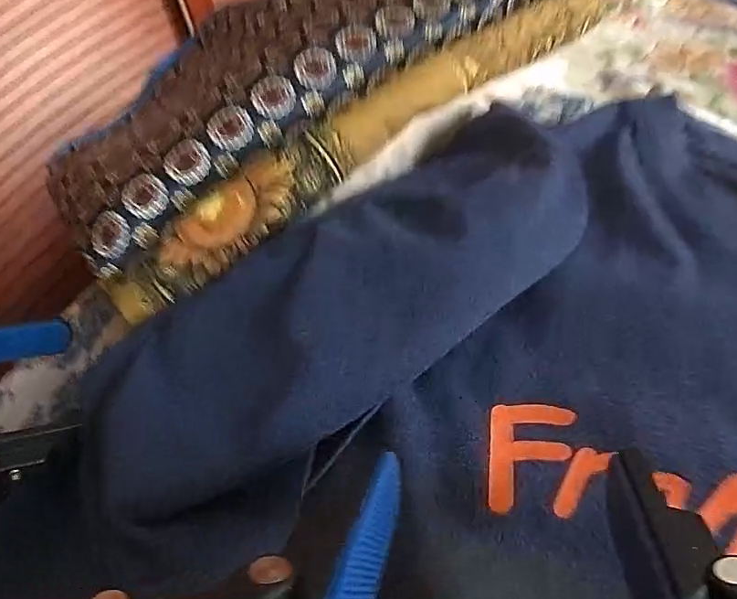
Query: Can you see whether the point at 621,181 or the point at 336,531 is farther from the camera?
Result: The point at 621,181 lies farther out.
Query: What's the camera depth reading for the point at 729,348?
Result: Approximately 16.1 cm.
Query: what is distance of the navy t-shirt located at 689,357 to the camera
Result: Roughly 16.4 cm.
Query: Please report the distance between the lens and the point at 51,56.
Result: Roughly 60.8 cm from the viewpoint.
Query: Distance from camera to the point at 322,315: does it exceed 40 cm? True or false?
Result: False
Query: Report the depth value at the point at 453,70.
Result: Somewhere near 33.4 cm.
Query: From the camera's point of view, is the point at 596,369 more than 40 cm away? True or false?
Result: False
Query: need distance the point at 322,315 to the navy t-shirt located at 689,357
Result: About 12.7 cm.
